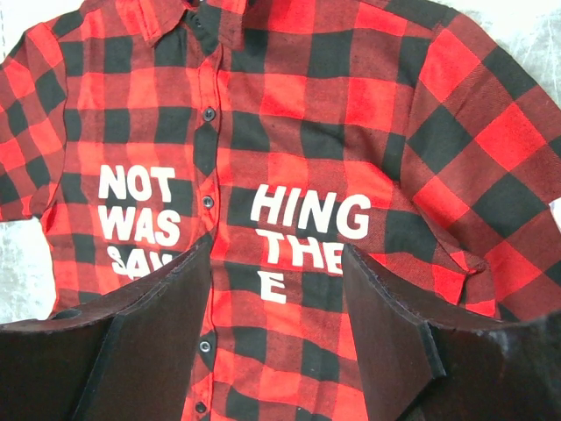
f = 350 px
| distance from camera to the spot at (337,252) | 29 centimeters |
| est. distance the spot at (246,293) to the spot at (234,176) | 12 centimeters |
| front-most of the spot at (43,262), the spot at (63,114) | the spot at (63,114) |
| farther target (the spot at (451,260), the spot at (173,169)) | the spot at (173,169) |
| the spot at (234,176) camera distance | 33 centimeters |
